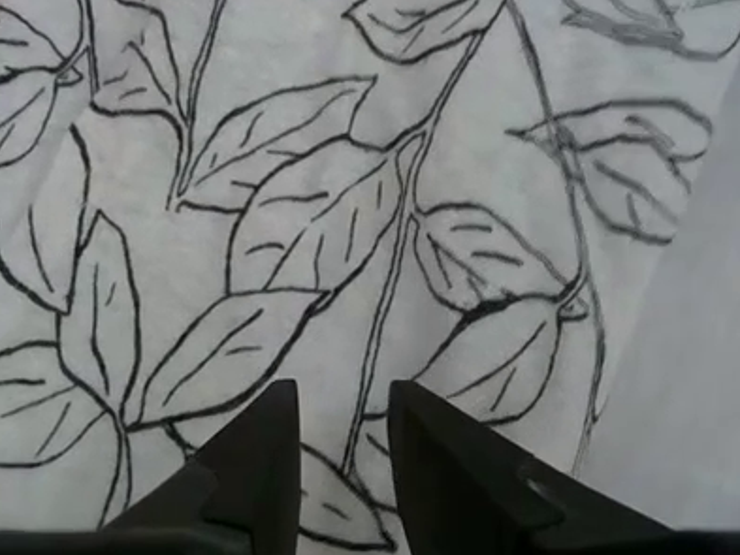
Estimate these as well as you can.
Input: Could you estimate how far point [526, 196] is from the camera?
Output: Approximately 15.9 centimetres.
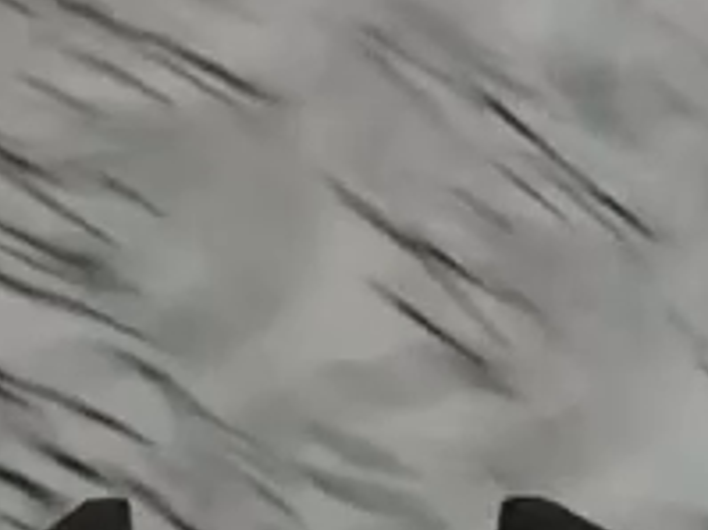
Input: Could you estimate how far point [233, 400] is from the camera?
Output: Approximately 19.1 centimetres.
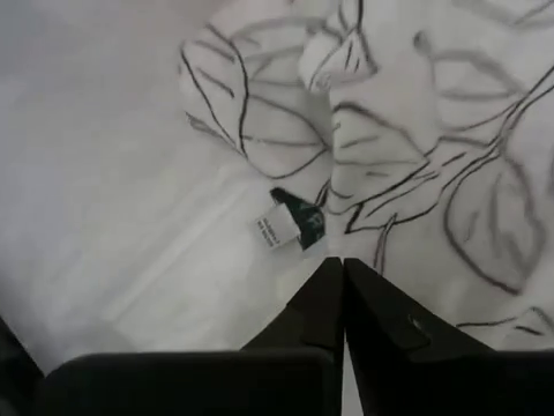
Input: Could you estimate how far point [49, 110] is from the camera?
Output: Approximately 18.3 centimetres.
